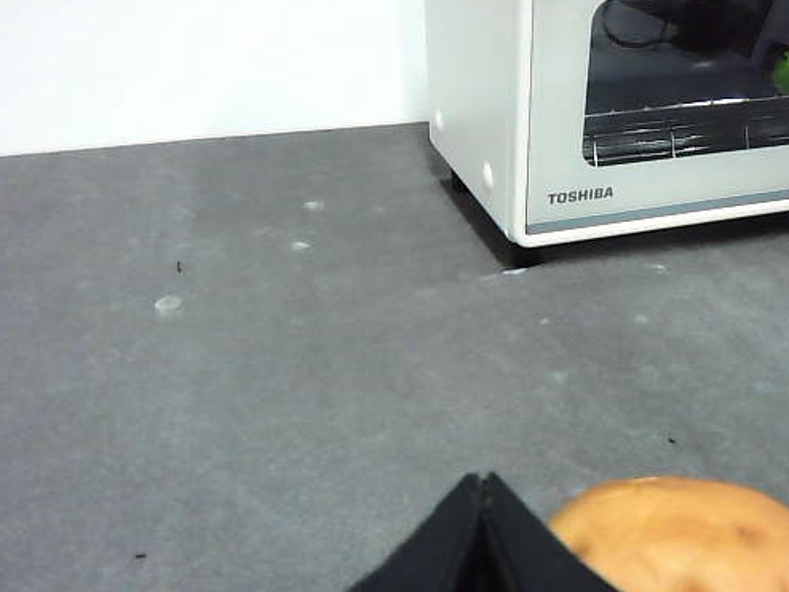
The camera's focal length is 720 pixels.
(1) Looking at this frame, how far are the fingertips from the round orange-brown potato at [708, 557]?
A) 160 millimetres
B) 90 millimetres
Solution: B
